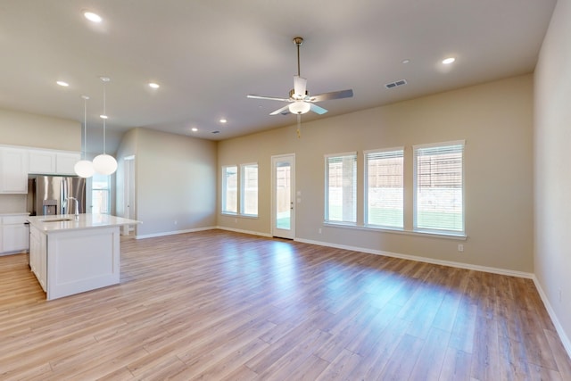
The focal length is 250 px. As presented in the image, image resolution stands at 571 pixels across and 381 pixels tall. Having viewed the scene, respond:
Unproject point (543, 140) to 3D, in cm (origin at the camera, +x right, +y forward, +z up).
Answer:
(334, 327, 65)

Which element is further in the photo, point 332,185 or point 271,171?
point 271,171

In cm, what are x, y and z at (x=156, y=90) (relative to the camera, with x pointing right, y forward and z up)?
(-236, 462, 183)

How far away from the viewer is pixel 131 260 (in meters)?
5.05

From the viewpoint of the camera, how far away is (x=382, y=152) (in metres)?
5.47

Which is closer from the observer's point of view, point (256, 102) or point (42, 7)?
point (42, 7)

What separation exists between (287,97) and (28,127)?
6.14 m

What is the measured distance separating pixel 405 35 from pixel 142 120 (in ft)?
20.7

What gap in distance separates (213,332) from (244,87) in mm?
3786

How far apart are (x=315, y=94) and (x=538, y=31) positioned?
9.82 ft

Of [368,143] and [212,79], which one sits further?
[368,143]

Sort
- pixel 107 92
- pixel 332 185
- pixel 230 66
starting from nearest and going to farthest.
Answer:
1. pixel 230 66
2. pixel 107 92
3. pixel 332 185

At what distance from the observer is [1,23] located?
275 centimetres

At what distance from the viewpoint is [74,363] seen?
6.73ft

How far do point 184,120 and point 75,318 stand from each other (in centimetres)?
496

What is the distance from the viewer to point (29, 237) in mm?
4438

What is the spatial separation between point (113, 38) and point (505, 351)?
17.1 ft

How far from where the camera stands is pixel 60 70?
12.6 ft

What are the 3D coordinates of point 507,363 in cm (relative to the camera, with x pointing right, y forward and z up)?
(181, 206, -141)

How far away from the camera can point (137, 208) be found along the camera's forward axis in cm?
721

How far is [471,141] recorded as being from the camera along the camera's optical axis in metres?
4.44

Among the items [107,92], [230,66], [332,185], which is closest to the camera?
[230,66]

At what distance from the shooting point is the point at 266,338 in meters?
2.41
